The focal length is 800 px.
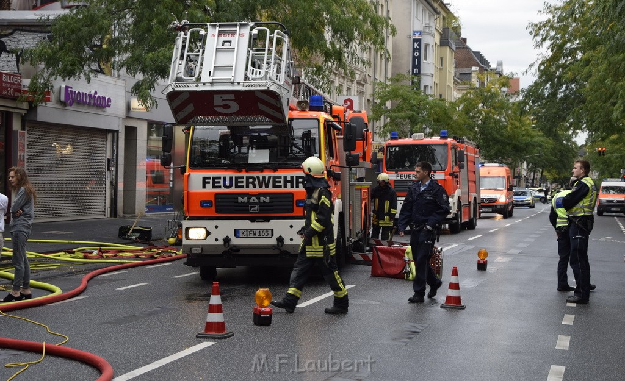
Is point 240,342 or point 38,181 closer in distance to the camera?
point 240,342

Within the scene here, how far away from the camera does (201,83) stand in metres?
11.1

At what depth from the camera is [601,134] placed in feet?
108

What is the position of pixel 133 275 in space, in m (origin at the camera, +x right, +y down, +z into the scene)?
(-2.86, 1.37, 12.88)

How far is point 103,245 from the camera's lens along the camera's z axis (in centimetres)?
1661

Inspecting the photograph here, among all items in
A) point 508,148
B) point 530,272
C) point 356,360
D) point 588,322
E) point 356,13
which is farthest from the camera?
point 508,148

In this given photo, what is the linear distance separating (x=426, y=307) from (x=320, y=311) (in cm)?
133

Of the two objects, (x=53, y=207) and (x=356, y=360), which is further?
(x=53, y=207)

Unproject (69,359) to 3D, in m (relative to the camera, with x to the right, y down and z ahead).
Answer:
(-2.00, 1.40, 6.64)

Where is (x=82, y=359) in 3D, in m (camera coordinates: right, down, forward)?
(-1.85, 1.36, 6.47)

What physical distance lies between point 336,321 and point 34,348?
313 cm

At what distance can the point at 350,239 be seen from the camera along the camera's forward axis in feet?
44.3

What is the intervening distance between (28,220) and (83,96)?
1540 cm

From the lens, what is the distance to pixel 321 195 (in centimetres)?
897

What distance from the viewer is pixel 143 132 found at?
92.4 feet

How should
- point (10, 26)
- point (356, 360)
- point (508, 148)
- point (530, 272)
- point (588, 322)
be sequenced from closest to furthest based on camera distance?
point (356, 360) → point (588, 322) → point (530, 272) → point (10, 26) → point (508, 148)

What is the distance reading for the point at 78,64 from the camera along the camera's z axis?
18.7 m

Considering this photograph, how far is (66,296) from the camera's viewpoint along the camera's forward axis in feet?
33.2

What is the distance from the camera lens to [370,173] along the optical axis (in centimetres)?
1789

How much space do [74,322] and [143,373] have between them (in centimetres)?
258

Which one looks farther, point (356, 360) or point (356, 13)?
point (356, 13)

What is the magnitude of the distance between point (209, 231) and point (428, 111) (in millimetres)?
36162

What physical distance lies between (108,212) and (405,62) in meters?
45.2
